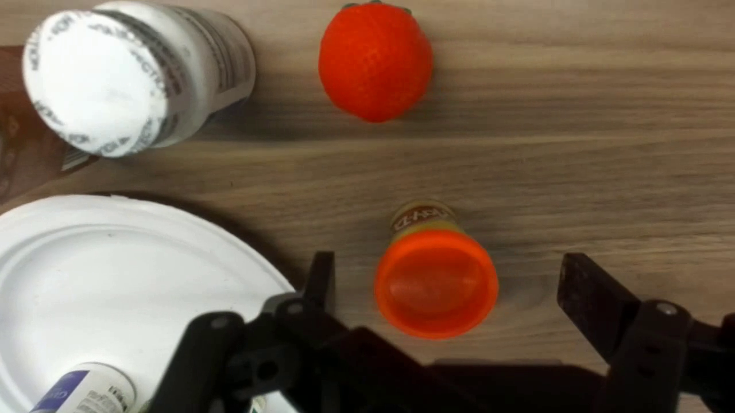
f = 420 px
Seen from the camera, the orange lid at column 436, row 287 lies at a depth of 177 mm.
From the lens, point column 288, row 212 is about 223 mm away.
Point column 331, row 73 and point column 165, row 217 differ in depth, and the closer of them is point column 331, row 73.
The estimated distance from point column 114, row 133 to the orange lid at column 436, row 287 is 128 mm.
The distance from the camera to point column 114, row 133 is 122 mm.
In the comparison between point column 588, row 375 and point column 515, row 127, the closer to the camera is point column 588, row 375.
